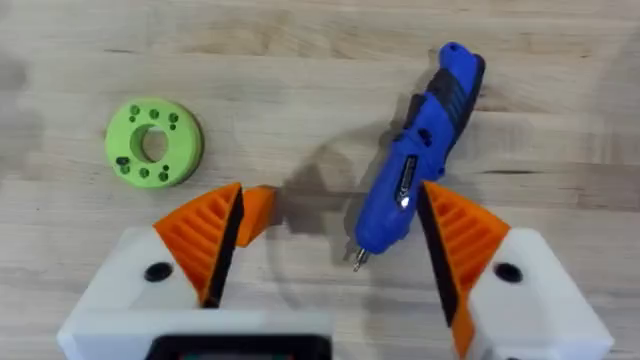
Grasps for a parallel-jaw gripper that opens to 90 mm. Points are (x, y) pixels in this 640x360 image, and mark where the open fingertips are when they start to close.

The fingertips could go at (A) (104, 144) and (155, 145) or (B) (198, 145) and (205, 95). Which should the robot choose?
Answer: A

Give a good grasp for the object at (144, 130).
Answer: [[158, 141], [163, 90]]

